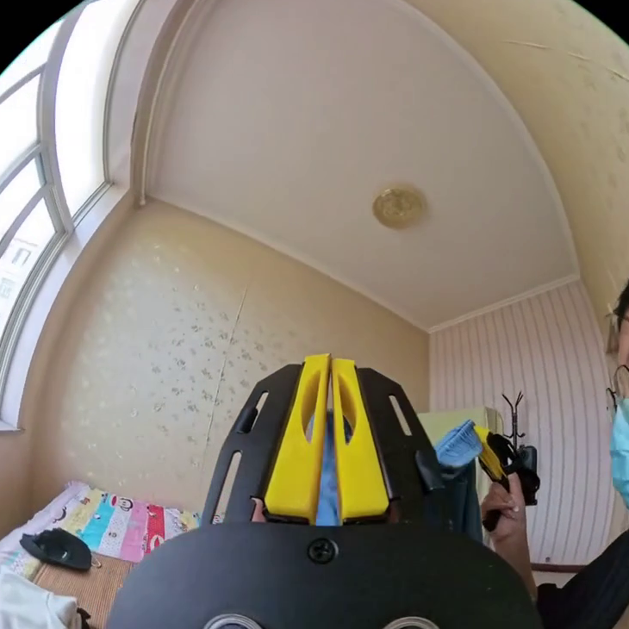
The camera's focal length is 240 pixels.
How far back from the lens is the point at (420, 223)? 2.073 meters
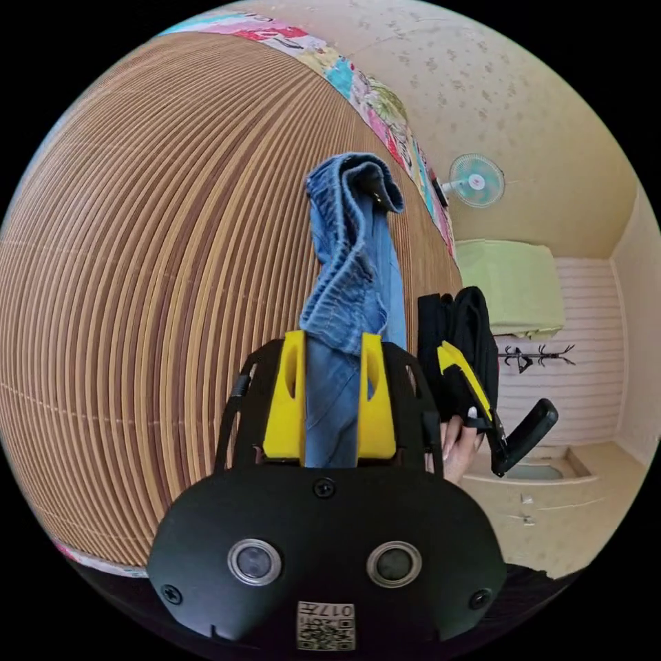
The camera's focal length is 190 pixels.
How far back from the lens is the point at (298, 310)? 0.158 meters
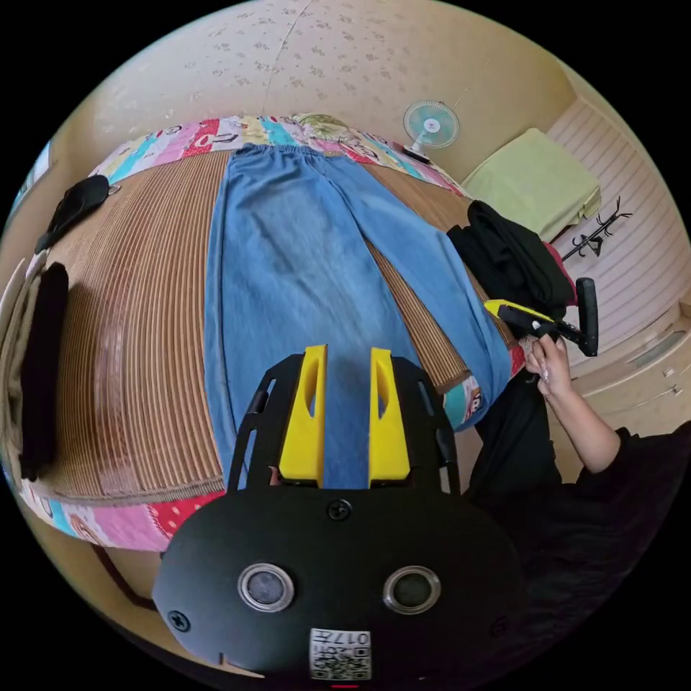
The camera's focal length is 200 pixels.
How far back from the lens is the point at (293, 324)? 0.232 meters
